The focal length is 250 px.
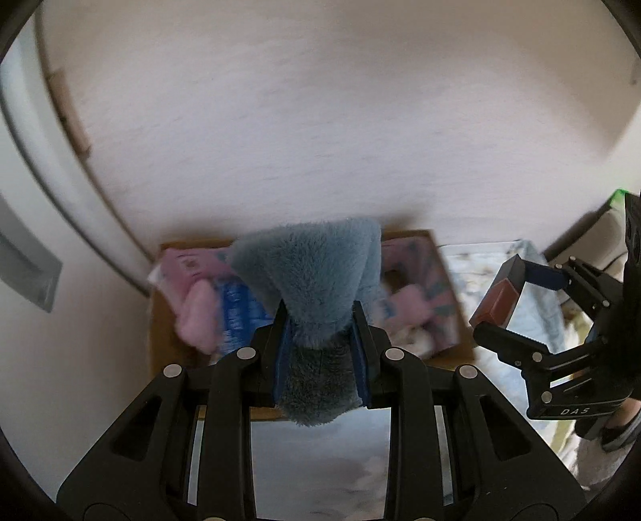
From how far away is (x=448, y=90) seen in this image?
0.479 ft

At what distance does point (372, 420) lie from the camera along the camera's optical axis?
0.876ft

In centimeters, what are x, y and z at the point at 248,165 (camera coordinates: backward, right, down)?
(-19.5, -6.2, -7.8)

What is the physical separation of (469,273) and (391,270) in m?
0.16

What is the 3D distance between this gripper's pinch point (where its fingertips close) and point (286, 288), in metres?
0.04

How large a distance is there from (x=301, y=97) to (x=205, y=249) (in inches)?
7.18

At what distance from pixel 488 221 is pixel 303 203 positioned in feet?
0.94

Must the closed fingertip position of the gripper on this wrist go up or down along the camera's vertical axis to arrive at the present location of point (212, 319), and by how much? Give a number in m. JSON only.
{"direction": "down", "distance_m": 0.041}

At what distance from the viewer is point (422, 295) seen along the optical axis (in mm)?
293

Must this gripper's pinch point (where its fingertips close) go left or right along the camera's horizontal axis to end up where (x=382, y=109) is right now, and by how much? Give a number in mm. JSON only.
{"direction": "right", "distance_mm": 50}

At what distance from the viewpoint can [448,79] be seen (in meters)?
0.14

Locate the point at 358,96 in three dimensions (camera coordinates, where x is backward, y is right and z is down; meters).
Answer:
(-0.153, 0.028, -0.119)

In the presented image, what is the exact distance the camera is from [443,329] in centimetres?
25.8

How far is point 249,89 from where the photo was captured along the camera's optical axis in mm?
138

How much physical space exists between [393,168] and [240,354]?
0.21 meters

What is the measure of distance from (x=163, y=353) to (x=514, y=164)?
1.504 ft

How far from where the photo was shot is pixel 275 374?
0.07 metres

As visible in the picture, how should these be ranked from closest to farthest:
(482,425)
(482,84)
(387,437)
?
1. (482,425)
2. (482,84)
3. (387,437)

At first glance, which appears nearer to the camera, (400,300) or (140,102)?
(140,102)

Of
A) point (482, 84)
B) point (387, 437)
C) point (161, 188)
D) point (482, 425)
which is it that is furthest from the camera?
point (387, 437)

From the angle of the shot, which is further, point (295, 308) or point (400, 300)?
point (400, 300)

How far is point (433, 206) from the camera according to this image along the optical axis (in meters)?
0.28

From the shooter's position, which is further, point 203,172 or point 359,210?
point 359,210

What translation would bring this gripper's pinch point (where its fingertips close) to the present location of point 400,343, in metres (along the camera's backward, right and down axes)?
(-0.130, 0.093, 0.065)

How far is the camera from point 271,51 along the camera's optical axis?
0.378ft

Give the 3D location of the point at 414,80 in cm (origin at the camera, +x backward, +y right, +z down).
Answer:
(-14.1, 7.1, -13.3)

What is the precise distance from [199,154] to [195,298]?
6.65 inches
